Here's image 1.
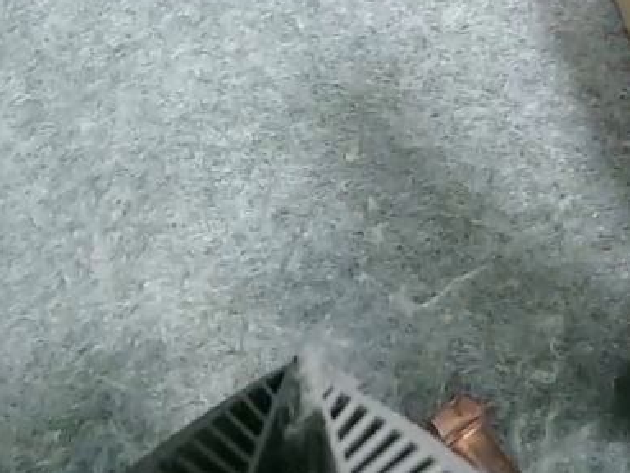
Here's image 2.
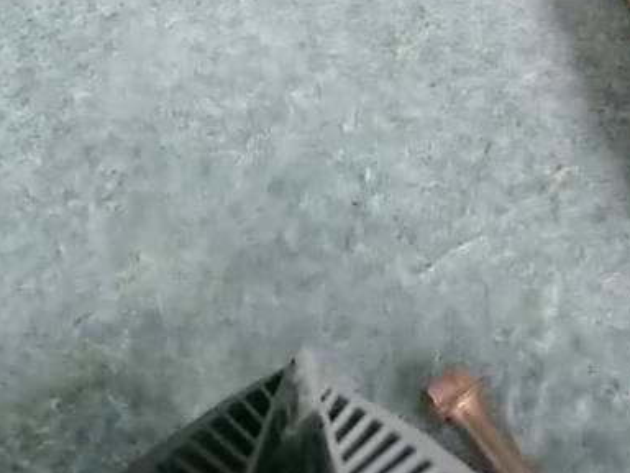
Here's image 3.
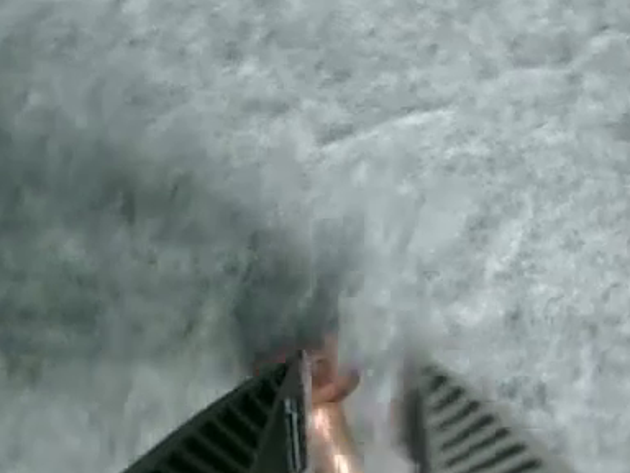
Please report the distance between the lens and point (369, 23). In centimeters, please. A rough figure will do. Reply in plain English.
15 cm or so.
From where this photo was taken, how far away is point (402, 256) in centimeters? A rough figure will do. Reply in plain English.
Its depth is about 14 cm.
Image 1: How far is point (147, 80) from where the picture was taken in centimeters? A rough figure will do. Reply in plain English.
29 cm, roughly.
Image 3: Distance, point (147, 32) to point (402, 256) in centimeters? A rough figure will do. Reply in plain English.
Around 6 cm, point to point.
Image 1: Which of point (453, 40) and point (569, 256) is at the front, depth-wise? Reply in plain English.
Point (569, 256) is nearer.
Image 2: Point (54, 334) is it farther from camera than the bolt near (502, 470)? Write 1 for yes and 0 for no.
1
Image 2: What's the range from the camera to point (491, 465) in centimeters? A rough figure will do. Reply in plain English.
Approximately 19 cm.
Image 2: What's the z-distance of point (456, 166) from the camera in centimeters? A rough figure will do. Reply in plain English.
Somewhere near 25 cm.
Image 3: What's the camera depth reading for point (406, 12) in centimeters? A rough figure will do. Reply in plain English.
It's roughly 15 cm from the lens.
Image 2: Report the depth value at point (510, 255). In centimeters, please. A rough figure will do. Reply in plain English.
I'd say 23 cm.
